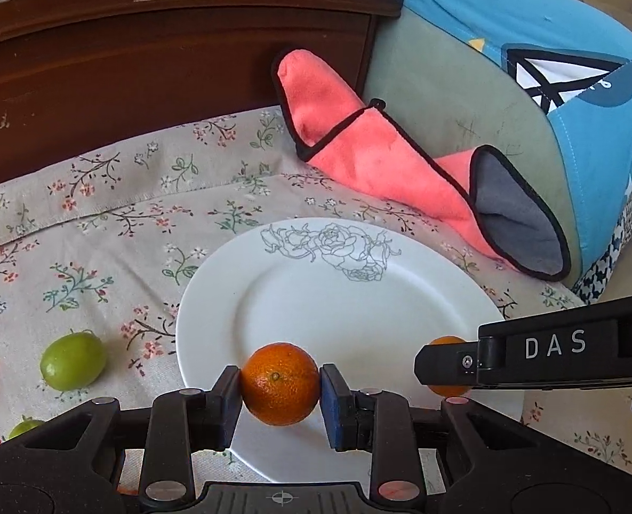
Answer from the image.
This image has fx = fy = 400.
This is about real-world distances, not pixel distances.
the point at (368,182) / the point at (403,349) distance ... 194 mm
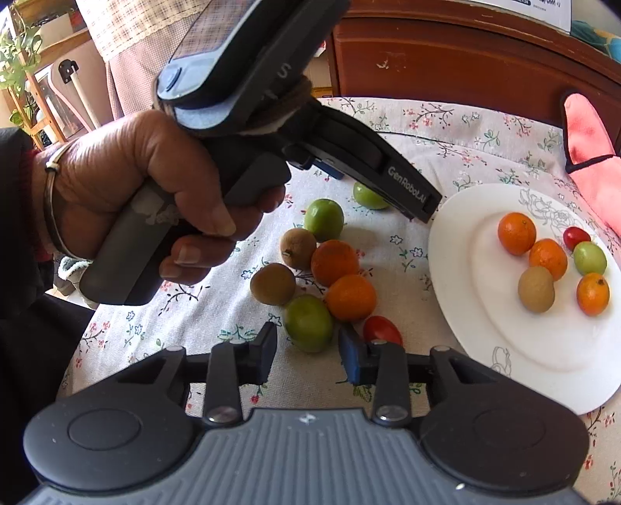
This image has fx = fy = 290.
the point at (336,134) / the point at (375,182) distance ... 28 mm
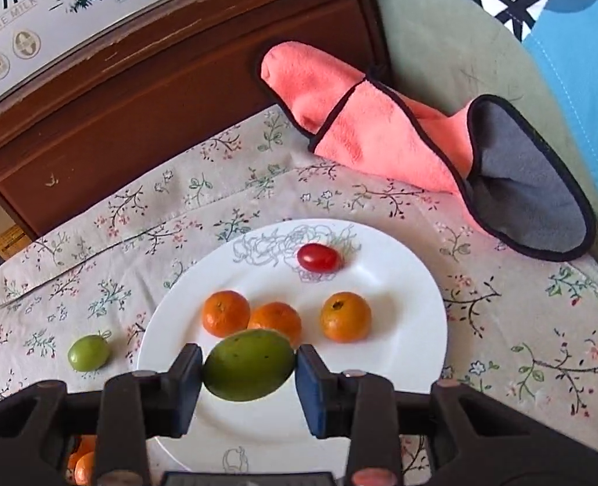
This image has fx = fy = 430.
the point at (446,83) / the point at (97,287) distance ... 392 mm
